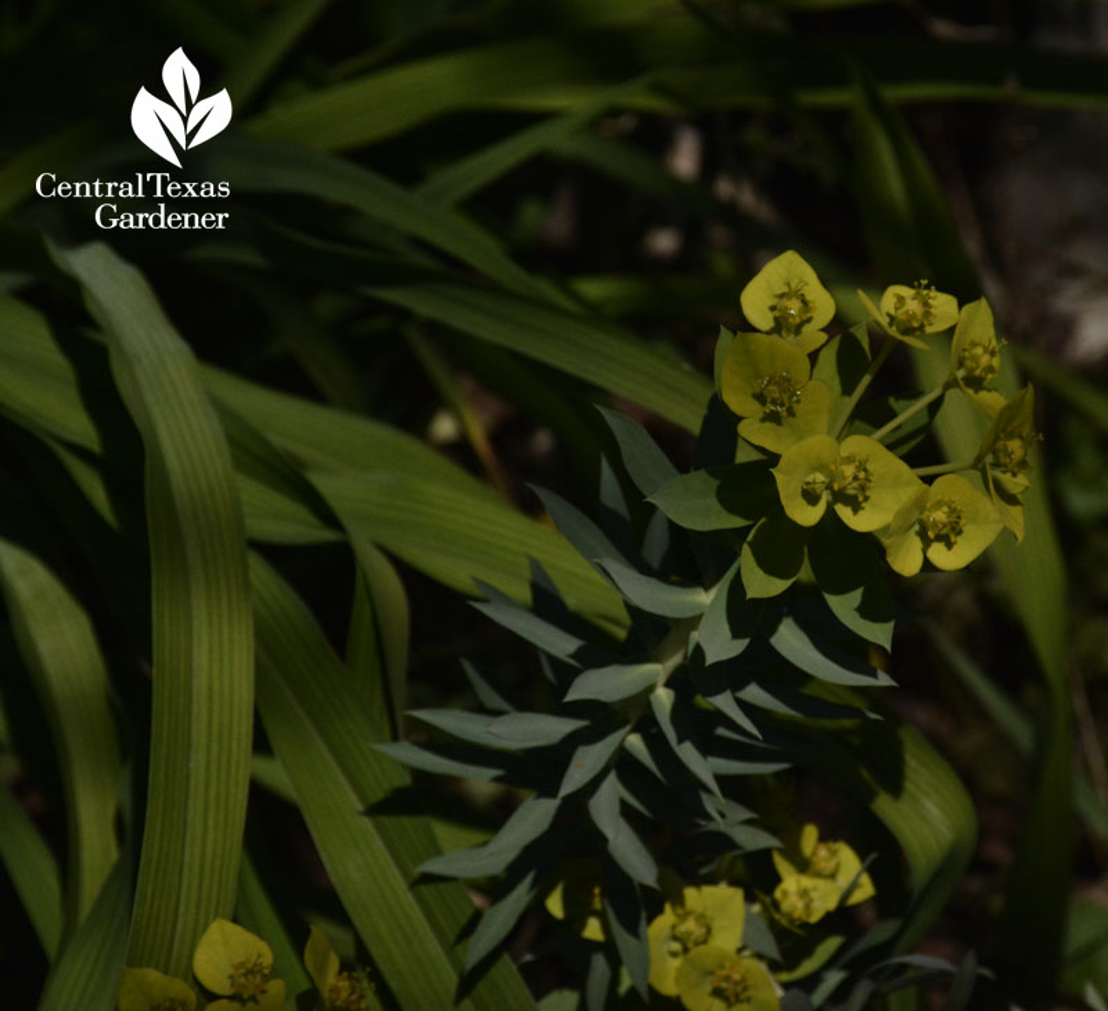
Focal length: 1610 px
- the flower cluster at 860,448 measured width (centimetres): 7.7
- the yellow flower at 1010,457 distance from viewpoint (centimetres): 33.9
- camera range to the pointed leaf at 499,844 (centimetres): 38.6
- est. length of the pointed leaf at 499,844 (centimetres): 3.7
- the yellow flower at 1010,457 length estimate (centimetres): 3.2
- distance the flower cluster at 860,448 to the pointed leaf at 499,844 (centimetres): 13.2
